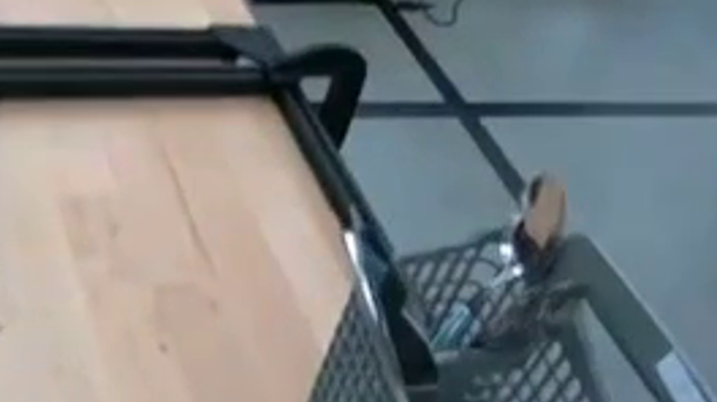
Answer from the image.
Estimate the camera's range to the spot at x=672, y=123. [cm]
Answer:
284.4
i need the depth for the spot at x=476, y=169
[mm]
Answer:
2340
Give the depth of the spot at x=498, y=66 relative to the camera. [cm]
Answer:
279.7
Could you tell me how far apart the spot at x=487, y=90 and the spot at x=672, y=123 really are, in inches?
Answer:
24.9
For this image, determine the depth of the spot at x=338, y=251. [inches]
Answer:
26.5
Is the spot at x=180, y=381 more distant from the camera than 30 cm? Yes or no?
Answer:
yes
